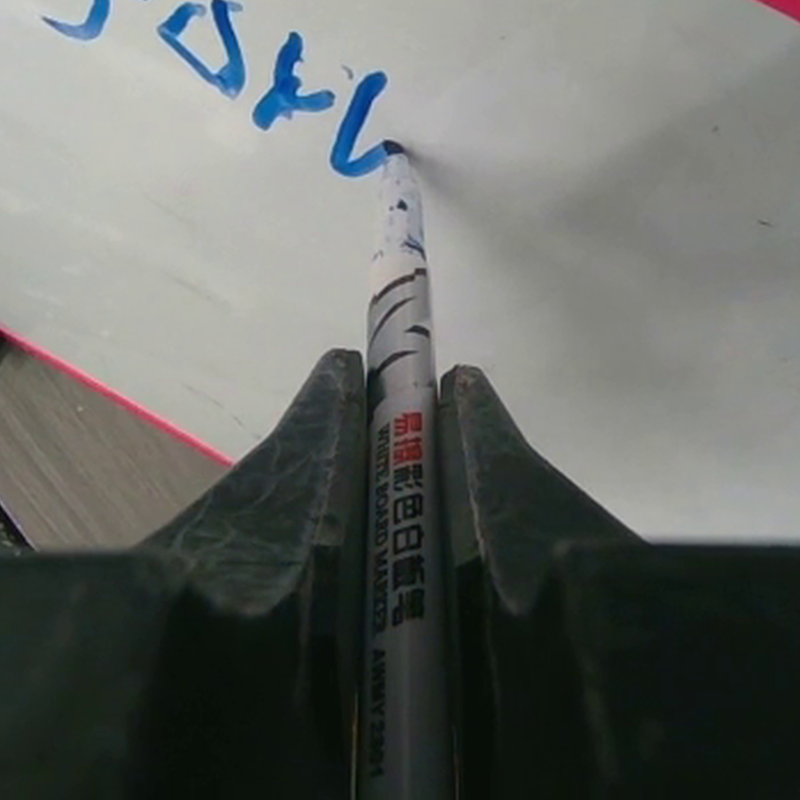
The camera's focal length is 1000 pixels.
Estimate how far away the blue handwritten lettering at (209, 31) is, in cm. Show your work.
Physical size ≈ 1.6 cm
Opposite edges: (183, 5), (243, 65)
Apparent size = √((243 − 183)² + (65 − 5)²) = 85 px
Depth = focal length × physical size ÷ apparent size = 1000 × 1.6 ÷ 85 = 18.8 cm
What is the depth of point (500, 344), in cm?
22.8
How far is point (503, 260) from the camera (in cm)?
20.3
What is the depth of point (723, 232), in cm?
16.8
